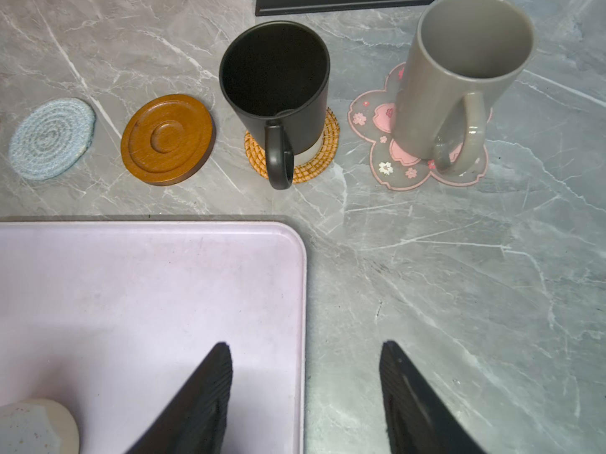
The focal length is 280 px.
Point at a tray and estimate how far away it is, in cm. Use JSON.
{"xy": [81, 313], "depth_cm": 28.0}
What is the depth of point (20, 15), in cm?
43.9
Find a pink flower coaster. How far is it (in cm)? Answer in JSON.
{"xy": [399, 169], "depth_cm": 29.7}
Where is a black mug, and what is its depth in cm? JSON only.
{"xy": [277, 63], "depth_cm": 26.3}
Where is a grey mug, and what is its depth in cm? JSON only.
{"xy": [471, 49], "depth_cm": 24.5}
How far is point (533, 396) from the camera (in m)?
0.226
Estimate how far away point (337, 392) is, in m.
0.240
